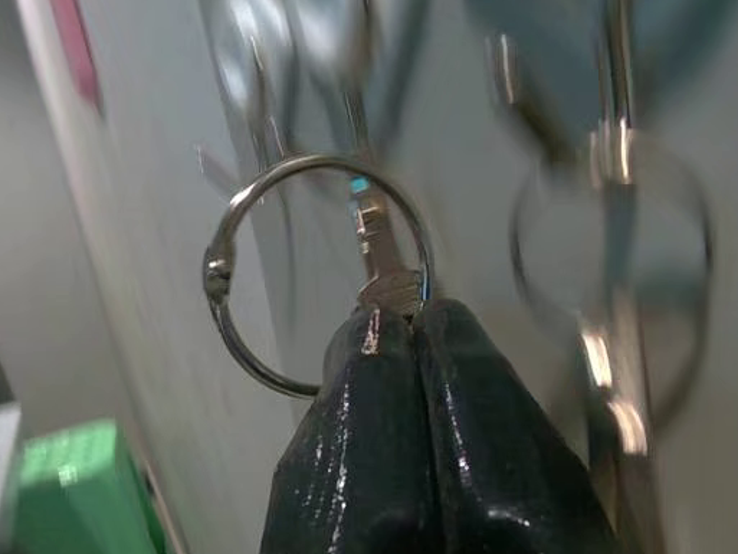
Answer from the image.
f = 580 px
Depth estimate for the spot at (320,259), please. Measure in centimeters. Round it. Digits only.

16

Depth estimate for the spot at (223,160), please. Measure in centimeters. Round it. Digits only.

22

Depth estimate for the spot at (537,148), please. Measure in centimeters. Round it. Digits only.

8

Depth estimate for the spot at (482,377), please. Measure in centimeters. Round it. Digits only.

7

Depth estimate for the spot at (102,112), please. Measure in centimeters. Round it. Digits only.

54

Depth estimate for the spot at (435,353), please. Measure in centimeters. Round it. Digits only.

8

